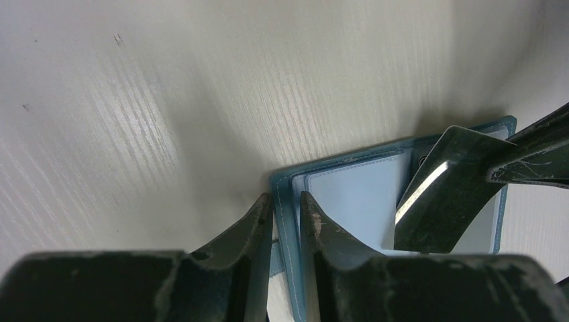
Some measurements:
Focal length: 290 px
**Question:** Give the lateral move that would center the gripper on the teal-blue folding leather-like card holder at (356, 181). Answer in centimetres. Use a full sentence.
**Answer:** The horizontal offset in the image from the tool tip to the teal-blue folding leather-like card holder at (356, 181) is 3.8 centimetres to the right.

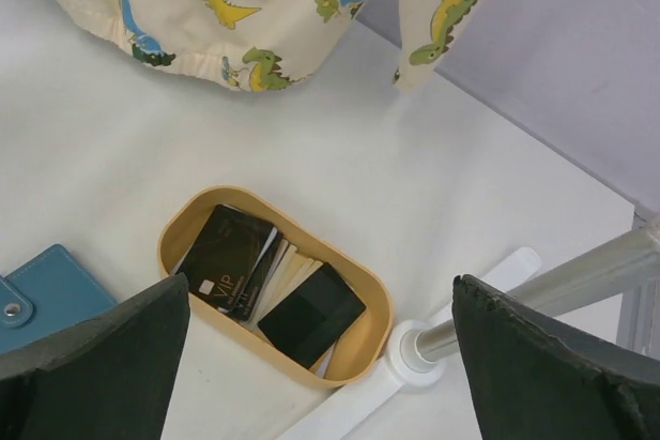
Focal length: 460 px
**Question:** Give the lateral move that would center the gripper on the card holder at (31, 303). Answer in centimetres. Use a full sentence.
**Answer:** The horizontal offset in the image from the tool tip to the card holder at (31, 303) is 20.1 centimetres to the left.

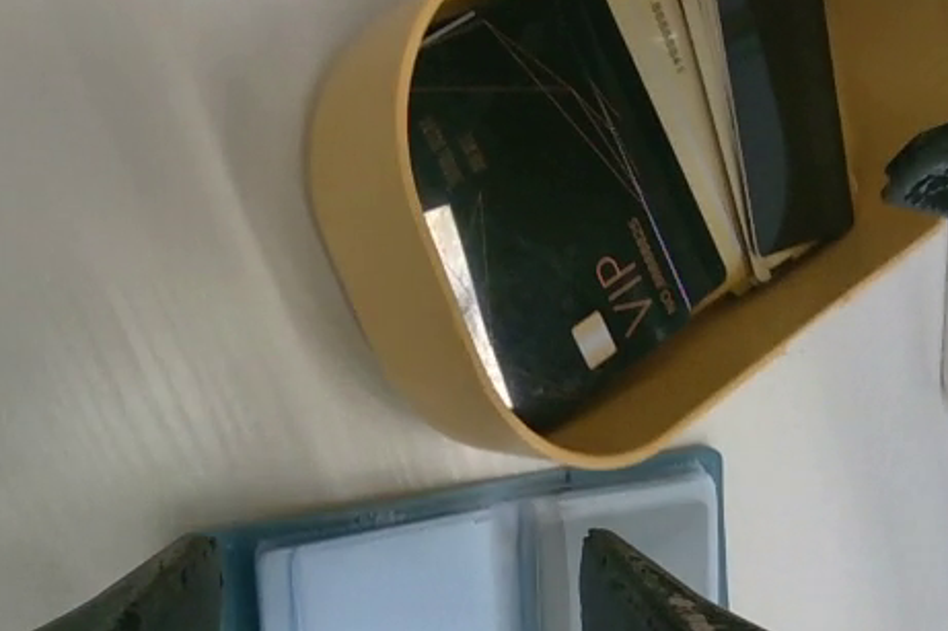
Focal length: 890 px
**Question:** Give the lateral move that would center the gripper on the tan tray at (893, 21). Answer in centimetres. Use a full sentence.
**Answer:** The horizontal offset in the image from the tool tip to the tan tray at (893, 21) is 13.9 centimetres to the right.

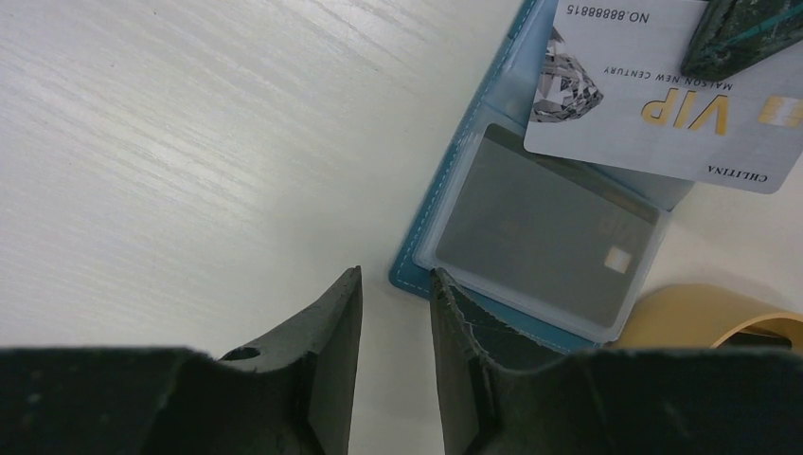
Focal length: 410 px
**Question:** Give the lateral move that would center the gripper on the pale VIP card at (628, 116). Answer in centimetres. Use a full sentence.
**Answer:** The horizontal offset in the image from the tool tip to the pale VIP card at (628, 116) is 8.0 centimetres to the right.

